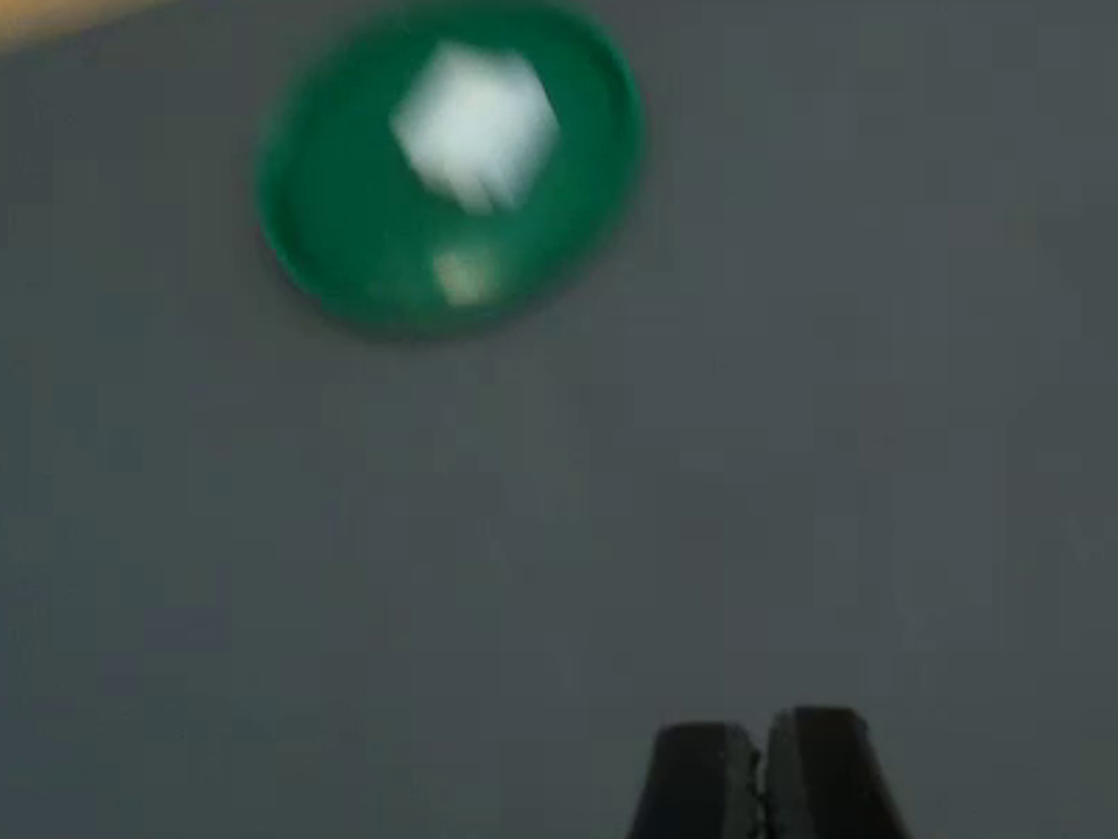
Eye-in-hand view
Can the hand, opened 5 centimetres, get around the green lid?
no
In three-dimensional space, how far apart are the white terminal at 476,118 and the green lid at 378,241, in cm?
3.5 centimetres
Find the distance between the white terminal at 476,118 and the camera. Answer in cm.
37.4 centimetres
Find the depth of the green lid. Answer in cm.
37.7 centimetres
